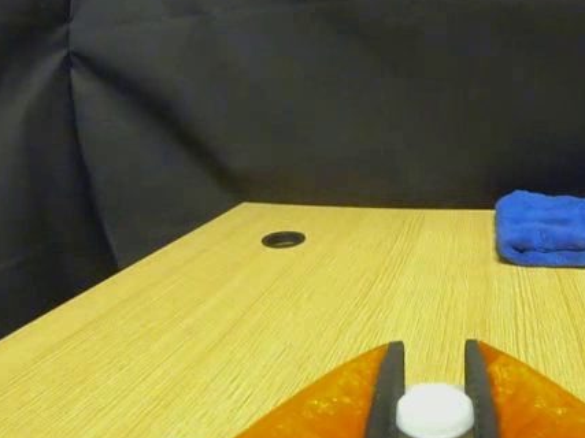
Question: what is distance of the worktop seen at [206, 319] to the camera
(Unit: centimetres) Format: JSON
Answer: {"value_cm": 38.8}

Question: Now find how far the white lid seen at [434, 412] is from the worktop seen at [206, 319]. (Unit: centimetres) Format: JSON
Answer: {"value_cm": 31.0}

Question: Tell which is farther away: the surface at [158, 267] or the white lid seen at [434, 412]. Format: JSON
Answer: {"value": "surface at [158, 267]"}

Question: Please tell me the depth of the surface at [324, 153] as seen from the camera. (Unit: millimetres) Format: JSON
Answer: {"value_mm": 637}

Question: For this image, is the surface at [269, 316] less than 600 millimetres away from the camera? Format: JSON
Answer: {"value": true}

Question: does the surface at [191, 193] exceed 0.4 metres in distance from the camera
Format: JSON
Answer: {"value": true}

